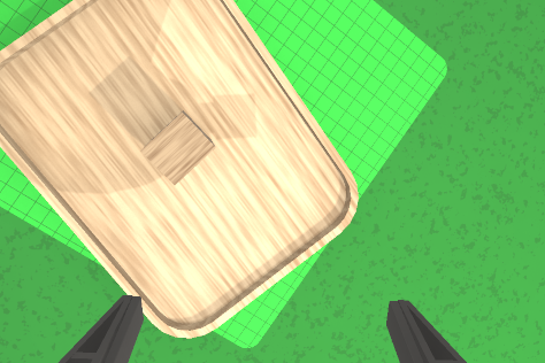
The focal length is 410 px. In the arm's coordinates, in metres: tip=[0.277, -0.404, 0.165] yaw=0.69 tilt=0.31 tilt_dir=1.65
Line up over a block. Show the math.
Block: pixel (178, 147)
Where the gripper would land: (217, 179)
Offset right in the image ≈ -0.026 m
Offset up in the image ≈ 0.029 m
Image right, in the arm's axes = (cos(yaw), sin(yaw)) = (cos(0.69), sin(0.69)) = (0.771, 0.637)
Image up, in the arm's axes = (-sin(yaw), cos(yaw)) = (-0.637, 0.771)
Move = offset right · image right + offset up · image up = -0.026 · (0.771, 0.637) + 0.029 · (-0.637, 0.771) = (-0.039, 0.006) m
Goal = tip + move = (0.277, -0.404) + (-0.039, 0.006) = (0.238, -0.398) m
Distance to move = √((-0.039)² + 0.006²) = 0.039 m
Lined up before the move (within 0.02 m)? 0.039 ≥ 0.02, so no
